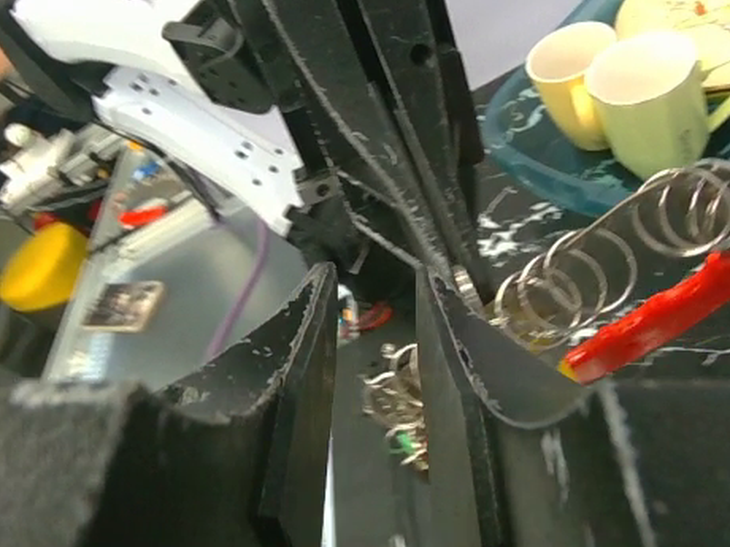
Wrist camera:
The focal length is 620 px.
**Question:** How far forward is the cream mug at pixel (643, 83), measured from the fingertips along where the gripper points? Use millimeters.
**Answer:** 284 millimeters

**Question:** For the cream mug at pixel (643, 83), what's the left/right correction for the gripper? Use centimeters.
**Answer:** right 19.9 centimeters

